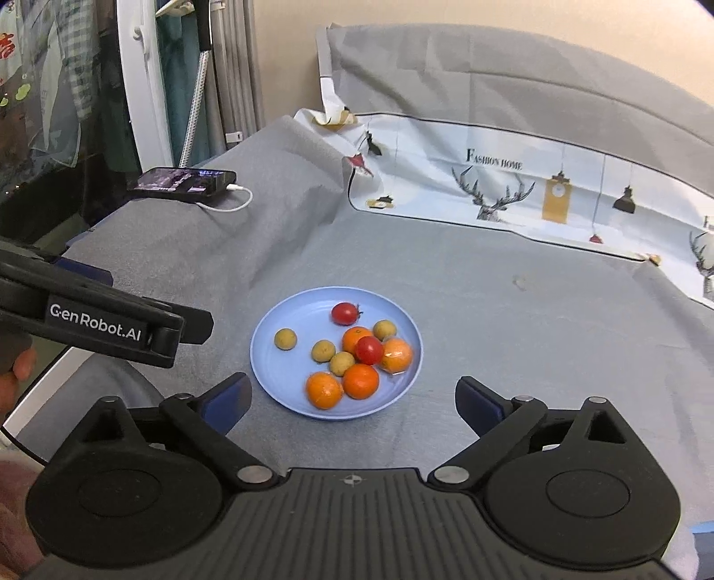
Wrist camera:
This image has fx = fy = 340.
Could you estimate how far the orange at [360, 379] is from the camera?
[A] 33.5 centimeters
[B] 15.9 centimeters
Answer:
A
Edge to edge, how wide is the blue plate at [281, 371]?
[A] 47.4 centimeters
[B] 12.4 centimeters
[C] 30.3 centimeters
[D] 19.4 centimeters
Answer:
D
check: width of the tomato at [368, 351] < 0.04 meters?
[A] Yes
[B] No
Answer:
A
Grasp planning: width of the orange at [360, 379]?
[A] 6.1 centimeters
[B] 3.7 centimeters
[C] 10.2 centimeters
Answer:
B
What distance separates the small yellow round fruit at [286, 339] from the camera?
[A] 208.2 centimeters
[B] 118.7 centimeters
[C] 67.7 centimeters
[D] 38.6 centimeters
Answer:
D
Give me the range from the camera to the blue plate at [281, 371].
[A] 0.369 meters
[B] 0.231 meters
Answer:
A
